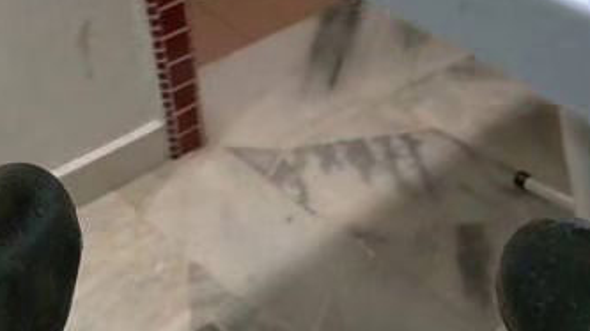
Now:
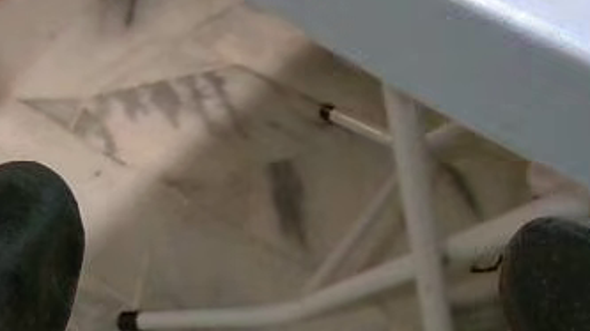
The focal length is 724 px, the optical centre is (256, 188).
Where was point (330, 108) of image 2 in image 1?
[525, 176]
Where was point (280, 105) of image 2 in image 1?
[474, 170]
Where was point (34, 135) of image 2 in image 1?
[236, 180]
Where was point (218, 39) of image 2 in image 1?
[417, 104]
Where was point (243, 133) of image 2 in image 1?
[433, 194]
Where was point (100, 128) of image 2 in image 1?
[295, 178]
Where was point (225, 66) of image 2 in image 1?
[422, 129]
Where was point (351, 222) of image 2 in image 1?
hidden
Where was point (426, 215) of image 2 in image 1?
out of view
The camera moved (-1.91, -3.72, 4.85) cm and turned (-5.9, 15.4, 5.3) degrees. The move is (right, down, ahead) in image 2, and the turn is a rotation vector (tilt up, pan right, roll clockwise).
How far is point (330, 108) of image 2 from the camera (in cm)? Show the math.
Match in image 1: (525, 176)
Lens distortion: small
Without the rotation = (525, 176) rotated by (5.9, -15.4, -5.3) degrees = (315, 89)
Parallax in y = 89 - 108 = -19 px
Pixels from centre = 89 - 188 = -99 px
Depth = (focal length * move down - pixels from centre * move ahead) / parallax = (724 * (-3.72) - (-99) * 4.85) / (-19) = (-2693.28 - (-480.15)) / (-19) = -2213.13 / (-19) = 116.5 cm
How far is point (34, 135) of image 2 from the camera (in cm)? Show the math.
Match in image 1: (236, 180)
Lens distortion: small
Without the rotation = (236, 180) rotated by (5.9, -15.4, -5.3) degrees = (30, 114)
Parallax in y = 114 - 135 = -21 px
Pixels from centre = 114 - 188 = -74 px
Depth = (focal length * move down - pixels from centre * move ahead) / parallax = (724 * (-3.72) - (-74) * 4.85) / (-21) = (-2693.28 - (-358.9)) / (-21) = -2334.38 / (-21) = 111.2 cm
